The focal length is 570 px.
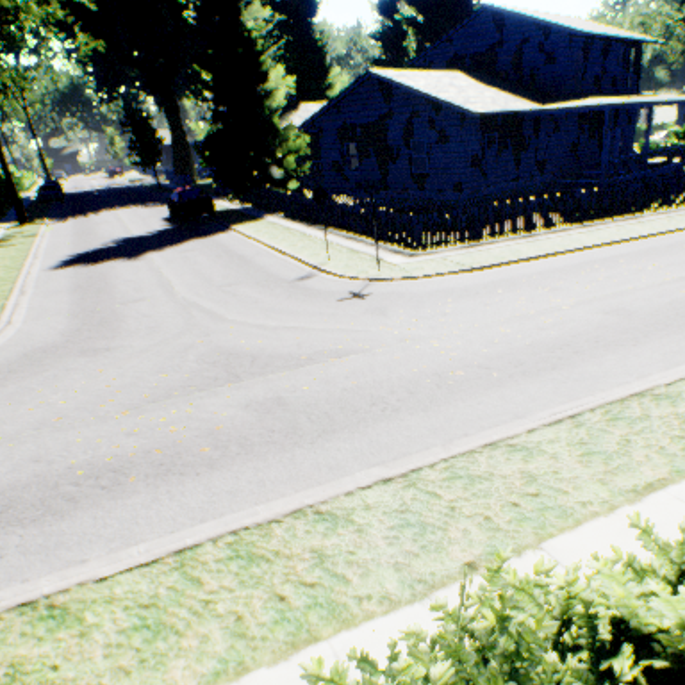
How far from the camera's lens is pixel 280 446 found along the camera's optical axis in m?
8.14

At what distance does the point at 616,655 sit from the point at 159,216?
40.3 m

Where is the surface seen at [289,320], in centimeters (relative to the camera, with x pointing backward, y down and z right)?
(-1409, -46, -120)

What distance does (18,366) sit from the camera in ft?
42.2

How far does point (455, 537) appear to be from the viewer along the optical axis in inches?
219

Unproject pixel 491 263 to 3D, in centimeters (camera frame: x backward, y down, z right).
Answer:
(-1747, -237, 460)

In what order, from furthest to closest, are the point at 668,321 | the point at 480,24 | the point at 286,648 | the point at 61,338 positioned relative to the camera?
1. the point at 480,24
2. the point at 61,338
3. the point at 668,321
4. the point at 286,648

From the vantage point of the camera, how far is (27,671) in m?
4.74

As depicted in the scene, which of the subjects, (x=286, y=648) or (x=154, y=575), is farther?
(x=154, y=575)

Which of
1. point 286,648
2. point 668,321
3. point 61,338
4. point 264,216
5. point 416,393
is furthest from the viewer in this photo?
point 264,216

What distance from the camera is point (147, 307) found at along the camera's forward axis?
16.7 m

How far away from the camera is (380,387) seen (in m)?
9.69

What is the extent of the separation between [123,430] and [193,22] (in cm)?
3396

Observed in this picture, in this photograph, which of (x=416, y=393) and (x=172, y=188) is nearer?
(x=416, y=393)

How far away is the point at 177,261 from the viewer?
76.6 feet

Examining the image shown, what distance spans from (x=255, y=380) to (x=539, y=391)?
16.5 ft

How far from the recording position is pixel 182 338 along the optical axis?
44.6 ft

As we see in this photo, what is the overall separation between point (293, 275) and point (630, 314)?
1061 cm

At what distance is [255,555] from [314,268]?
14611 mm

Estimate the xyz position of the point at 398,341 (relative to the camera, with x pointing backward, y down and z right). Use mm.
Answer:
(-11814, 20, 1194)

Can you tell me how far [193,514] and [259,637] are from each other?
2.40 meters

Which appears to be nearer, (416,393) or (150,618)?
(150,618)

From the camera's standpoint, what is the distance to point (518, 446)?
7.11 metres
